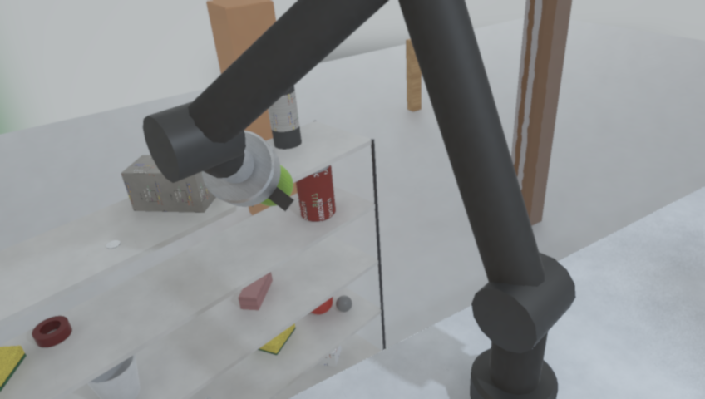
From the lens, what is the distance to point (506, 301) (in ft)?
1.301

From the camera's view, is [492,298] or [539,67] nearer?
[492,298]

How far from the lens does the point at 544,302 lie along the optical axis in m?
0.397

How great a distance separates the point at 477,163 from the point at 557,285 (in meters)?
0.125

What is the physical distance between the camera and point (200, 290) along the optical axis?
0.923 meters

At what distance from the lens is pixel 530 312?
0.386m

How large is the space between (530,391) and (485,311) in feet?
0.329

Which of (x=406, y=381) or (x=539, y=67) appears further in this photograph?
(x=539, y=67)

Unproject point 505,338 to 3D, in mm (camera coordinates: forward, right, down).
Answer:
(414, 126, 115)

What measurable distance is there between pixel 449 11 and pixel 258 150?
27.5 centimetres

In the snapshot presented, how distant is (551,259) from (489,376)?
0.131 meters

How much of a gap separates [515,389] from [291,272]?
0.811 m

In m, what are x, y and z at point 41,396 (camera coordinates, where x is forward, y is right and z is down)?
(0.738, -0.455, 0.289)

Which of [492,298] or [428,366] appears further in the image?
[428,366]

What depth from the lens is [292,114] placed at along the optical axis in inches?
40.25

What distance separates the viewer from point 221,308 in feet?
3.651

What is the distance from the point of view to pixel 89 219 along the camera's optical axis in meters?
0.858

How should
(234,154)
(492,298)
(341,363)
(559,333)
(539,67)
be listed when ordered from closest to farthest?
(492,298)
(234,154)
(559,333)
(341,363)
(539,67)

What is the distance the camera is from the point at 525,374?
440 mm

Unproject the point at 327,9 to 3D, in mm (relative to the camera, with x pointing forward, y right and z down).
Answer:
(369, -19, -139)

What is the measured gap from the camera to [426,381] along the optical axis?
51.6 cm

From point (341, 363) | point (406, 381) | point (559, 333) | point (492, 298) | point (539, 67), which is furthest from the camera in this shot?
point (539, 67)

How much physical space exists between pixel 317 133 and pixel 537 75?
1.039m
